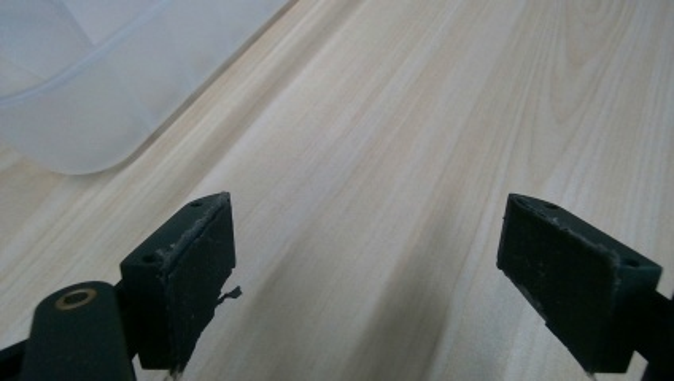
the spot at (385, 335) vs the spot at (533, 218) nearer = spot at (533, 218)
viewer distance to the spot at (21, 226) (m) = 0.128
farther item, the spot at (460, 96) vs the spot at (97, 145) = spot at (460, 96)
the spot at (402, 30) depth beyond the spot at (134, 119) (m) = 0.060
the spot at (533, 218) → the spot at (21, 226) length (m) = 0.171
